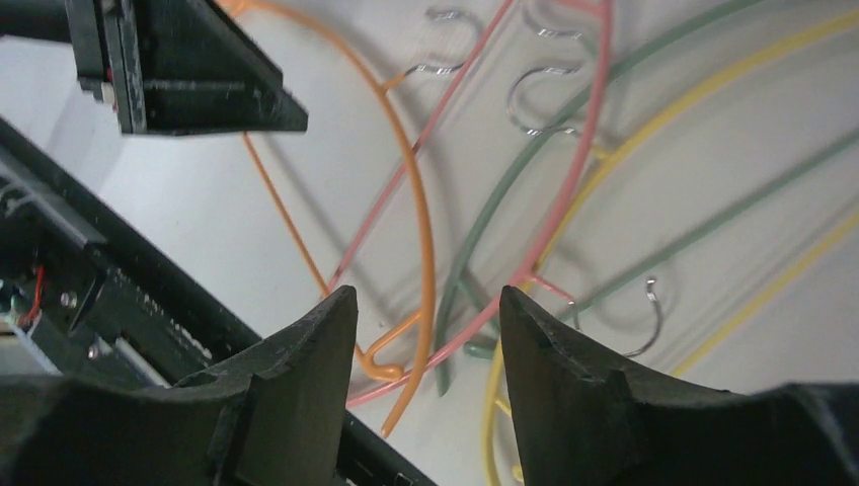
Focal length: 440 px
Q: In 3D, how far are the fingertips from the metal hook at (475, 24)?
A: The metal hook at (475, 24) is 9.3 in away.
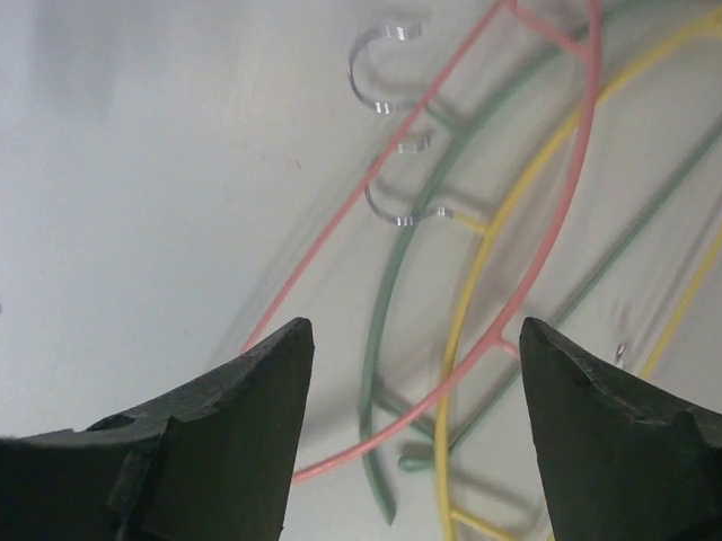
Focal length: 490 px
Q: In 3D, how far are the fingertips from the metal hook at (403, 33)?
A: The metal hook at (403, 33) is 8.5 in away.
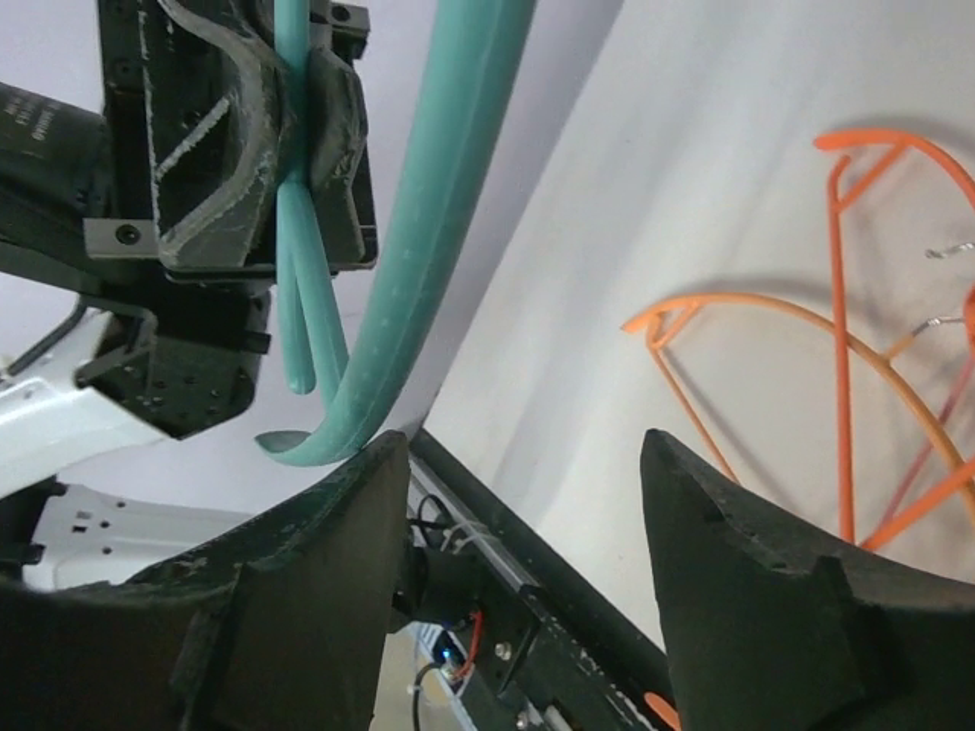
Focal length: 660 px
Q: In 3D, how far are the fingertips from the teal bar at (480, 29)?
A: The teal bar at (480, 29) is 3.9 in away.
